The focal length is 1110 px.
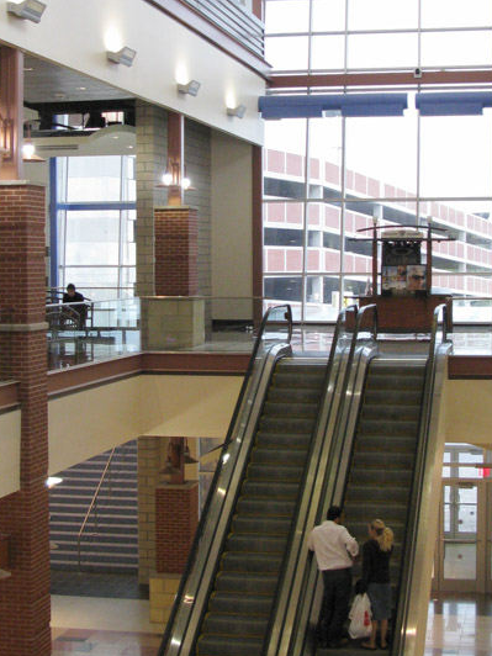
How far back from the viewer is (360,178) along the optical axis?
27942mm

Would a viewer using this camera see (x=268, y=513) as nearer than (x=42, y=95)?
Yes

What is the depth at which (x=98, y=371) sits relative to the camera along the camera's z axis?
53.6 ft

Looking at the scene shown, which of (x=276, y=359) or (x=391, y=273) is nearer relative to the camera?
(x=276, y=359)

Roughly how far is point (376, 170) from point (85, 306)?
1289 centimetres

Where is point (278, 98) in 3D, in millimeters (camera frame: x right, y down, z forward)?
(802, -5747, 27446)

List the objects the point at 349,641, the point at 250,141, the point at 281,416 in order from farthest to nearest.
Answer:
the point at 250,141, the point at 281,416, the point at 349,641

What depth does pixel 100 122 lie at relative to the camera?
21.3 m

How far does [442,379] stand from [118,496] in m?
12.0

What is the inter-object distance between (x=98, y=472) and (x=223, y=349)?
27.8 ft

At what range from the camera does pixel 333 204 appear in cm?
2794

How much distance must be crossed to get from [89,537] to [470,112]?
13412 mm

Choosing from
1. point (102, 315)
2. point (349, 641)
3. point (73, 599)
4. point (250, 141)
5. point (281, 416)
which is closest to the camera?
point (349, 641)

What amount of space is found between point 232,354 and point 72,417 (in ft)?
11.2

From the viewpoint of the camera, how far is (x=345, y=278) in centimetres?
2793

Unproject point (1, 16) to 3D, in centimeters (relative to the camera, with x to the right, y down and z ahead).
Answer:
(-294, -375, 1331)

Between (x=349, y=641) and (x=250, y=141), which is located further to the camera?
(x=250, y=141)

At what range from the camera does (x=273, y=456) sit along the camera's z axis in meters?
13.8

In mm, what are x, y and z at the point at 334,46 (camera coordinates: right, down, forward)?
(2267, -7198, 27972)

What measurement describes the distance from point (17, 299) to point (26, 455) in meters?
1.93

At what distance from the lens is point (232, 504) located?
43.2 feet

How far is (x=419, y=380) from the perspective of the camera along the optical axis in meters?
14.9

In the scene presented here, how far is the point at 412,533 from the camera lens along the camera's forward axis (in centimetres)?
1174
